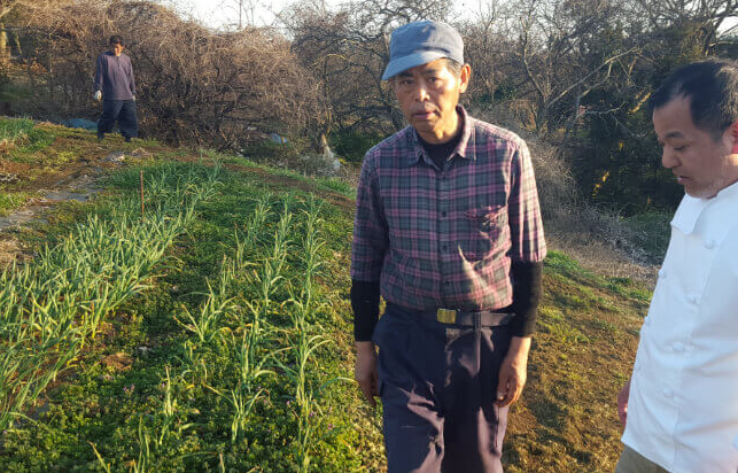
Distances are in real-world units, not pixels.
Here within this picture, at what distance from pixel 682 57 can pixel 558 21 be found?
3.52 metres

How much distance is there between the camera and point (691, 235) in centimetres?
137

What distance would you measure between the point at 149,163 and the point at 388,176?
6.75 meters

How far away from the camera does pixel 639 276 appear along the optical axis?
9264 mm

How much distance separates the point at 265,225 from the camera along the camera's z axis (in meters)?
5.40

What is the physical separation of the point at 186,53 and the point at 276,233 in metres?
7.51

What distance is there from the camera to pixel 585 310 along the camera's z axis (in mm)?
5121

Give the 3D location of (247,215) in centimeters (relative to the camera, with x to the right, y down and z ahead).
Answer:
(-131, -23, 566)

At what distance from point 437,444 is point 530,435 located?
1.53m

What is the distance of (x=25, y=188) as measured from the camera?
5912 millimetres

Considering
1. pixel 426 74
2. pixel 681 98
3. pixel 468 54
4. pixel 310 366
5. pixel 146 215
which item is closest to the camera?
pixel 681 98

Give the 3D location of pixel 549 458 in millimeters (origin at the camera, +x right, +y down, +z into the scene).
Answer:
(965, 1189, 2780)

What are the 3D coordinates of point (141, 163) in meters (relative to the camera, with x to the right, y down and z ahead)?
(-3.25, -1.04, 7.58)

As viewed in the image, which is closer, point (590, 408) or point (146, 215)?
point (590, 408)

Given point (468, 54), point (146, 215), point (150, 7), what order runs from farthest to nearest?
point (468, 54), point (150, 7), point (146, 215)

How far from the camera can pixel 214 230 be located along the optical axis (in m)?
5.06

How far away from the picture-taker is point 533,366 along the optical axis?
378 centimetres

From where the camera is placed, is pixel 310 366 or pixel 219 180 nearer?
pixel 310 366

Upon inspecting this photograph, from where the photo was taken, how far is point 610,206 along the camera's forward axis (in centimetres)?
1509

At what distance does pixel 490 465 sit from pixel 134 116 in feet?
30.8

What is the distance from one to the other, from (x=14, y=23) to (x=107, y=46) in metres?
8.17

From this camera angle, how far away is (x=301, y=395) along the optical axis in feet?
7.89

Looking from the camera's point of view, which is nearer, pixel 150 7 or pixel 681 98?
pixel 681 98
